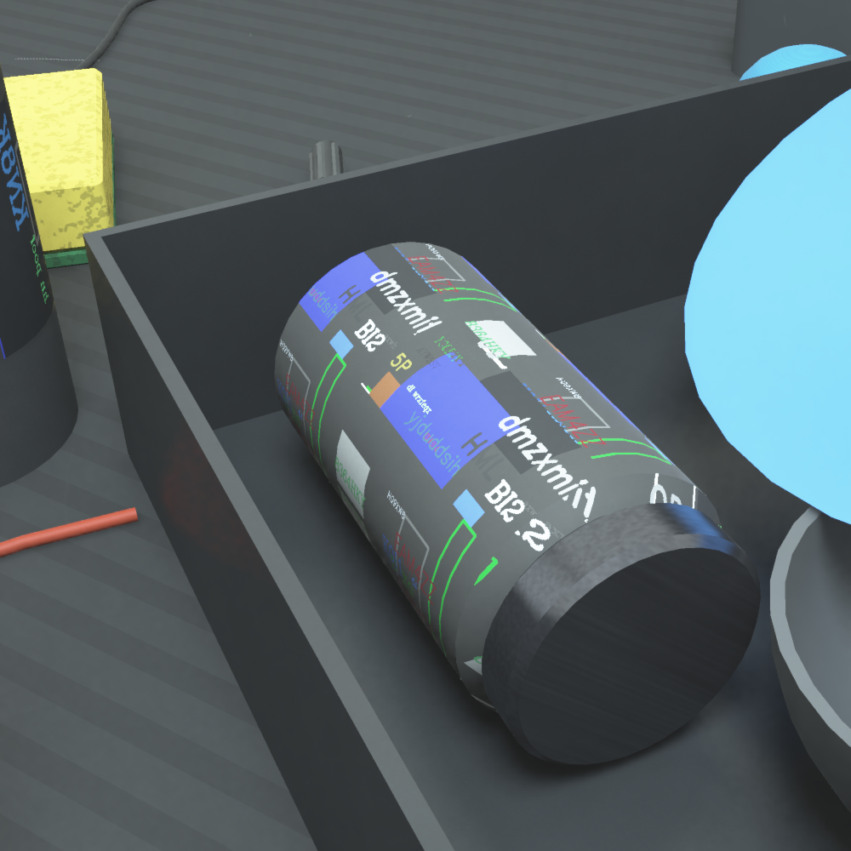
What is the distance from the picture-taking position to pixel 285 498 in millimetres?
390

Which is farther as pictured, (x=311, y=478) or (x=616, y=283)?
(x=616, y=283)

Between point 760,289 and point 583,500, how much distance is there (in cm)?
11.7

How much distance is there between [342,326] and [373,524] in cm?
5.5

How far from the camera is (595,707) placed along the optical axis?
0.952 feet

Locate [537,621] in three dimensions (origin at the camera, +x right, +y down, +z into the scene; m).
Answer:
(0.022, 0.039, 0.271)

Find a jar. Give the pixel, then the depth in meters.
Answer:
[515,505], 0.285 meters

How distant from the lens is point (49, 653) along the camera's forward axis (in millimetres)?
348

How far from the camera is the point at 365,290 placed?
35.3cm

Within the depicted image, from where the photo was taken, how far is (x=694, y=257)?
1.525 ft

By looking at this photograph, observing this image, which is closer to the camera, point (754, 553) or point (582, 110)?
point (754, 553)

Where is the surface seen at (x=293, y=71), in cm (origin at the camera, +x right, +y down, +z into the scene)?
(-6.3, -16.9, 65.6)

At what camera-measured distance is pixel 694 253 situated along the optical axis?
1.522ft

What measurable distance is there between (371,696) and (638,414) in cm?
13.6

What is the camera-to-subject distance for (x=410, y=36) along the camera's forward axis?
68.8 cm

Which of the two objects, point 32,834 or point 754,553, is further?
point 754,553

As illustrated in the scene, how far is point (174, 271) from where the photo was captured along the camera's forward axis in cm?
38.4

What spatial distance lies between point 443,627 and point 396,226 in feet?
0.499
